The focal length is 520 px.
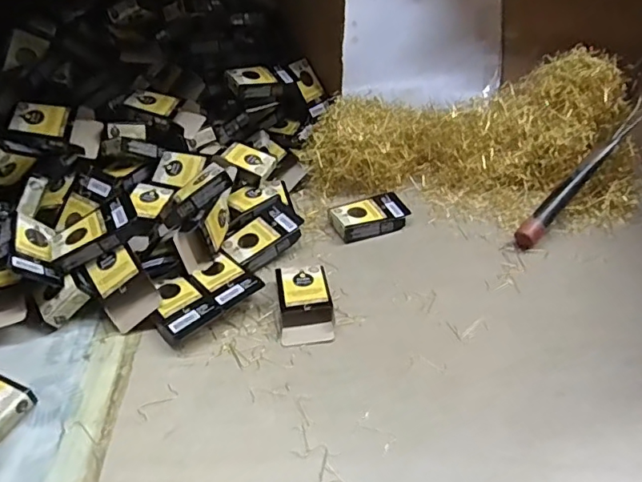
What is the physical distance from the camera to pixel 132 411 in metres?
0.463

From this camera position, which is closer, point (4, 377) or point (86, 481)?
point (86, 481)

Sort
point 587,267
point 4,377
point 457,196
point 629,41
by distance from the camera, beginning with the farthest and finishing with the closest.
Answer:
point 629,41, point 457,196, point 587,267, point 4,377

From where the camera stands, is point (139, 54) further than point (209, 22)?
No

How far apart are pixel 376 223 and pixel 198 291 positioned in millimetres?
241

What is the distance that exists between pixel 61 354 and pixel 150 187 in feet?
0.739

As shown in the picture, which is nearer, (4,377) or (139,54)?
(4,377)

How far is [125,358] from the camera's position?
1.676 ft

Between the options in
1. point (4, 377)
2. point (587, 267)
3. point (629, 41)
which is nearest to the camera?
point (4, 377)

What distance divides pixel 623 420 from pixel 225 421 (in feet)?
1.151

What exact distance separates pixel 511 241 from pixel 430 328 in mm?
192

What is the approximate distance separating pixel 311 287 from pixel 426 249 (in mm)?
173

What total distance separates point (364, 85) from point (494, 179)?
43.8 centimetres

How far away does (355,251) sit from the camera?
64.8cm

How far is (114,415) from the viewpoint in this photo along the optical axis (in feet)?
1.509

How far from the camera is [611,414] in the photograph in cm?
46.2

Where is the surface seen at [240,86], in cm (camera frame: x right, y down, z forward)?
(-11.0, -21.1, 71.0)

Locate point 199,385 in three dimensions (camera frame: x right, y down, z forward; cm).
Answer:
(-11.4, 13.5, 48.5)

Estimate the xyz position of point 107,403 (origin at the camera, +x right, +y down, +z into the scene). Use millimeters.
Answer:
(-194, 147, 470)

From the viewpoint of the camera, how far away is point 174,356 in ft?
1.677

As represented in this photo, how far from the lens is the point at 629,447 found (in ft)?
1.431

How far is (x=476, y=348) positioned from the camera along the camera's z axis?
1.698 feet

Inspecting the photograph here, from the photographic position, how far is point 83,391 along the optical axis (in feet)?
1.568
